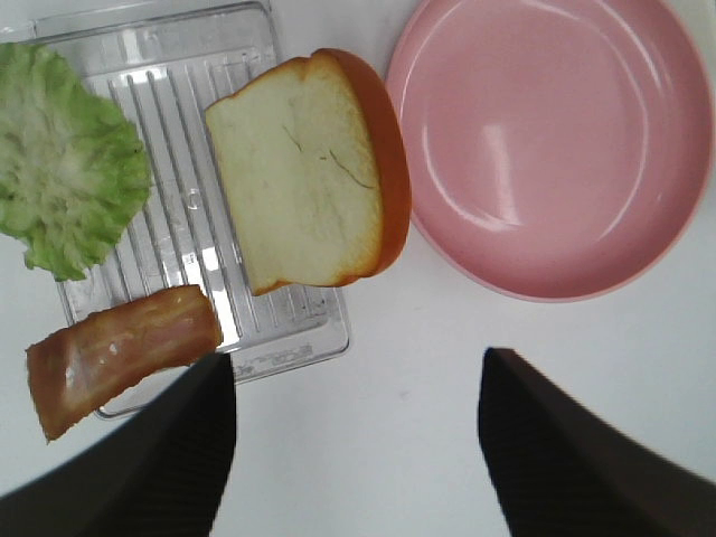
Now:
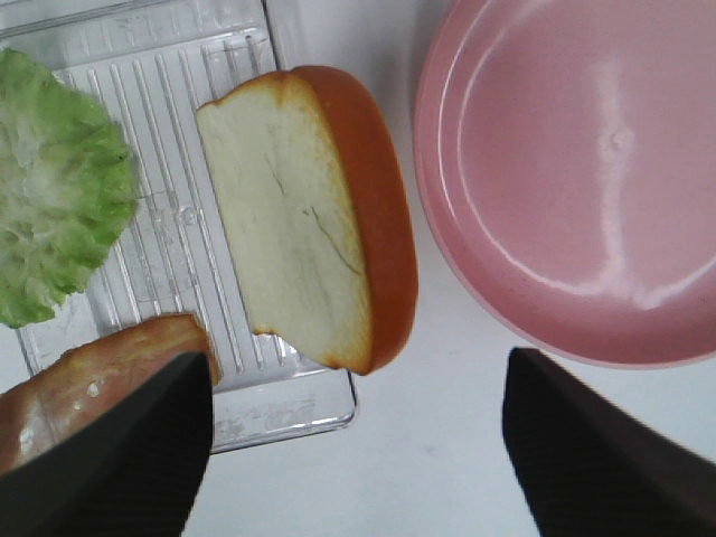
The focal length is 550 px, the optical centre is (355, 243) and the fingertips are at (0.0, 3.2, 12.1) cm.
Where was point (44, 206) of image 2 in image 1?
[73, 187]
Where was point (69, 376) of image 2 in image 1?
[96, 333]
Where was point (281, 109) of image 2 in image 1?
[303, 82]
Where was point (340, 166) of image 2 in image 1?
[359, 110]
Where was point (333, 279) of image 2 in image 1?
[348, 202]
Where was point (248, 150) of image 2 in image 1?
[265, 126]
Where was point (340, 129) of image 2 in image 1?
[358, 85]
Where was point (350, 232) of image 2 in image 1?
[366, 158]
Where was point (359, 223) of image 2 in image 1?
[374, 149]
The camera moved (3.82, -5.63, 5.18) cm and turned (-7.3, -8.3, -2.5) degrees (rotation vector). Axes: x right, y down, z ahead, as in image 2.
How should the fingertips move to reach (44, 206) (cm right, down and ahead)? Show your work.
Match in image 1: (73, 187)
Lens distortion: small
With the camera's turn undone = (73, 187) rotated by (7.3, 8.3, 2.5) degrees = (166, 110)
Shift in x = 166 - 44 = 122 px
Pixels from centre = 166 - 355 = -189 px
Depth = (focal length · move right - pixels from centre · move ahead) / shift = (550 · 3.82 - (-189) · 5.18) / 122 = (2101 - (-979.02)) / 122 = 3080.02 / 122 = 25.2 cm
Right of the camera = (x - centre x) · depth / focal length = (44 - 355) · 25.2 / 550 = -14.2 cm
Down from the camera = (y - centre y) · depth / focal length = (206 - 243) · 25.2 / 550 = -1.7 cm
From the fingertips = (right, down, depth) - fingertips = (-14.2, -1.7, 25.2) - (0.0, 3.2, 12.1) = (-14.2, -4.9, 13.1) cm
Between the fingers? no
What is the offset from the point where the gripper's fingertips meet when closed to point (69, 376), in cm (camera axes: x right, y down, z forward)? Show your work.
Match in image 1: (96, 333)
Lens distortion: small
With the camera's turn undone = (96, 333) rotated by (7.3, 8.3, 2.5) degrees = (188, 250)
Shift in y = 250 - 376 = -126 px
Pixels from centre = 250 - 243 = 7 px
Depth = (focal length · move down - pixels from centre · move ahead) / shift = (550 · (-5.63) - 7 · 5.18) / (-126) = (-3096.5 - 36.26) / (-126) = -3132.76 / (-126) = 24.9 cm
Right of the camera ≈ -12.8 cm
Down from the camera ≈ 5.9 cm
From the fingertips = (right, down, depth) - fingertips = (-12.8, 5.9, 24.9) - (0.0, 3.2, 12.1) = (-12.8, 2.7, 12.8) cm
Between the fingers? no
